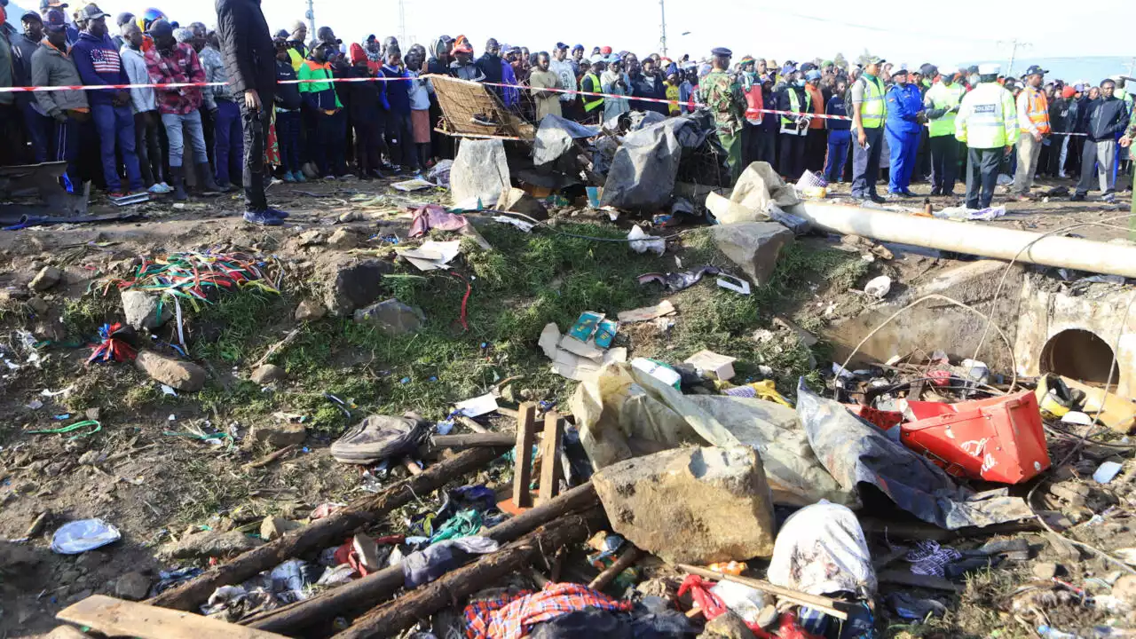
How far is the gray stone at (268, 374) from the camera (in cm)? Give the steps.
Edges: (250, 379), (282, 368)
Real span ≈ 22.1 cm
Apparent span = √((282 − 250)² + (379 − 368)²) = 34 px
Focal length ≈ 760 px
Depth = focal length × real span / apparent span = 760 × 22.1 / 34 = 494.0 cm
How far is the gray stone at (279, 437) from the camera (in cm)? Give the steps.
Edges: (245, 439), (306, 435)
Real span ≈ 35.9 cm
Apparent span = √((306 − 245)² + (439 − 435)²) = 61 px
Depth = focal length × real span / apparent span = 760 × 35.9 / 61 = 447.3 cm
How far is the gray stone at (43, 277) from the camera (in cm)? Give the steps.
Edges: (28, 288), (63, 271)
Real span ≈ 25.4 cm
Apparent span = √((63 − 28)² + (288 − 271)²) = 39 px
Depth = focal length × real span / apparent span = 760 × 25.4 / 39 = 495.0 cm
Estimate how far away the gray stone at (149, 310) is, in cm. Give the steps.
Edges: (123, 312), (172, 312)
Real span ≈ 31.7 cm
Apparent span = 172 − 123 = 49 px
Depth = focal length × real span / apparent span = 760 × 31.7 / 49 = 491.7 cm
